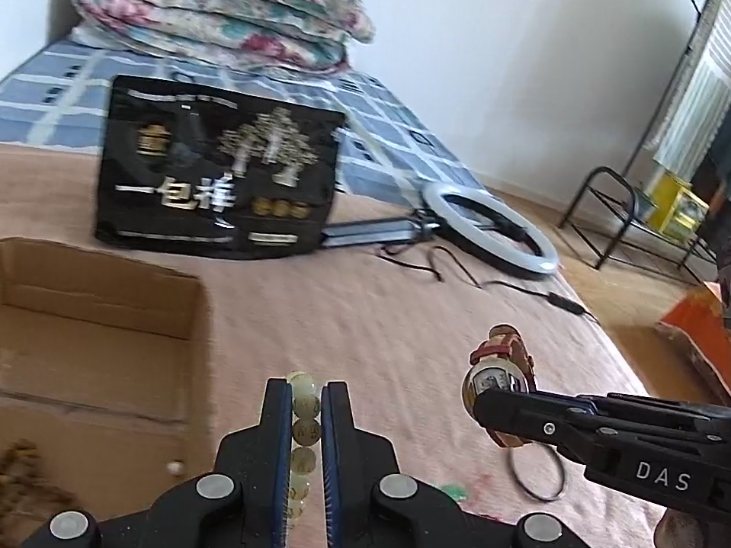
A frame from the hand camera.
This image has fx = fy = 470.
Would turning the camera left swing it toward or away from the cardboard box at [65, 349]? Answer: toward
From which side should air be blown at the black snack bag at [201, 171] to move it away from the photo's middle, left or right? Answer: right
